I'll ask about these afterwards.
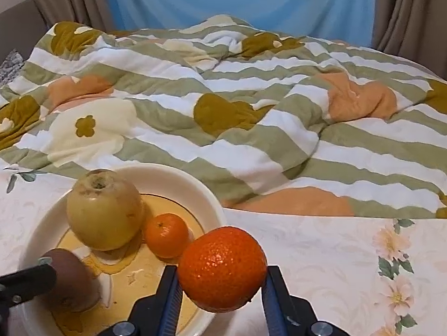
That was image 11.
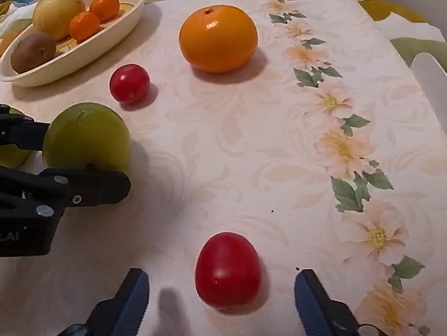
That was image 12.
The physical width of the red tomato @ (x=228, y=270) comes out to 0.03 m.
